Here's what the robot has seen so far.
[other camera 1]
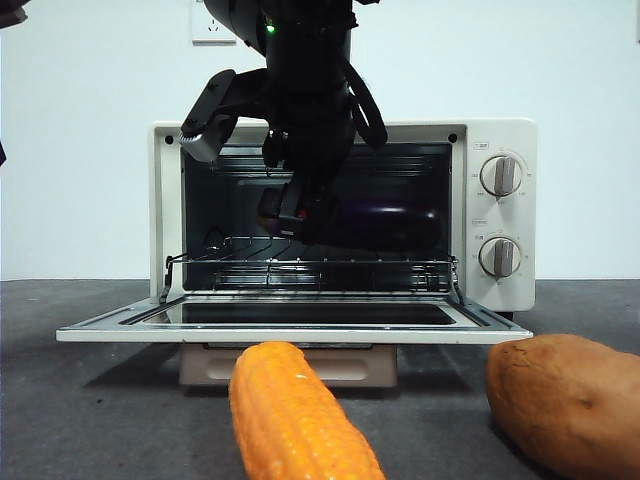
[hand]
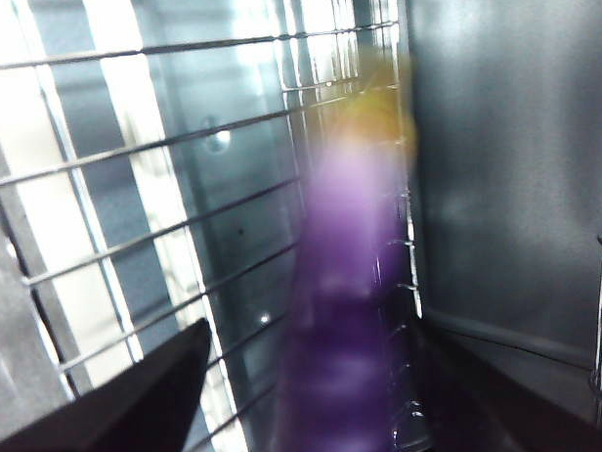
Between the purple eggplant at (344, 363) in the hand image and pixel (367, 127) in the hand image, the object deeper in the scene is pixel (367, 127) in the hand image.
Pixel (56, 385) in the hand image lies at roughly 178 mm from the camera.
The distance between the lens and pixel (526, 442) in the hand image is 66 mm.
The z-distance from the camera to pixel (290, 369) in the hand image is 155 mm.
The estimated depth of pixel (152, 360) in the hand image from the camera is 96 mm.
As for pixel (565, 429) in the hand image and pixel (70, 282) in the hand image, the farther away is pixel (70, 282) in the hand image.
